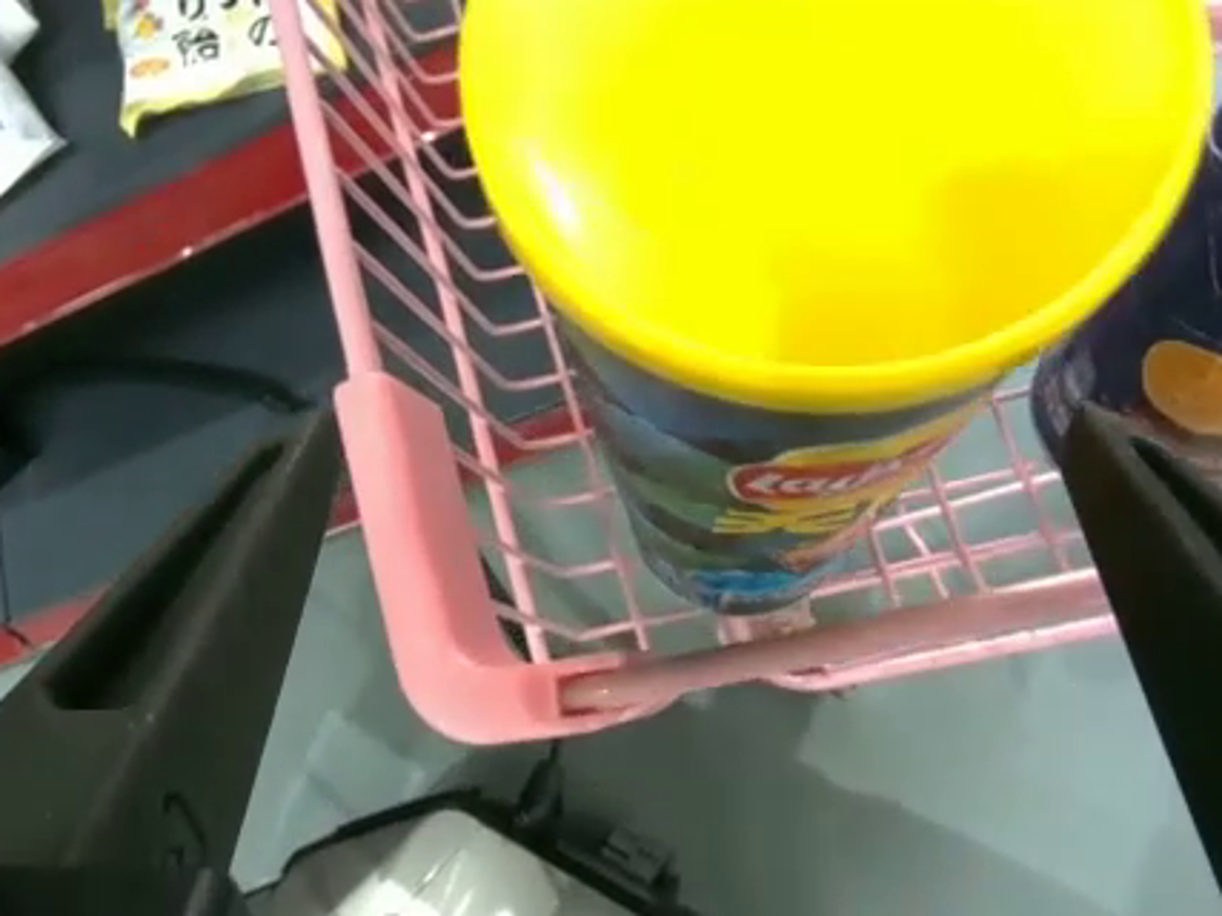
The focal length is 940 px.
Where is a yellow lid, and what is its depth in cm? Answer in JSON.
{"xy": [839, 156], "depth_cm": 8.6}
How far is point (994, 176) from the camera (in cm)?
8.3
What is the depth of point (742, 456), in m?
0.110
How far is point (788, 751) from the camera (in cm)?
83.5
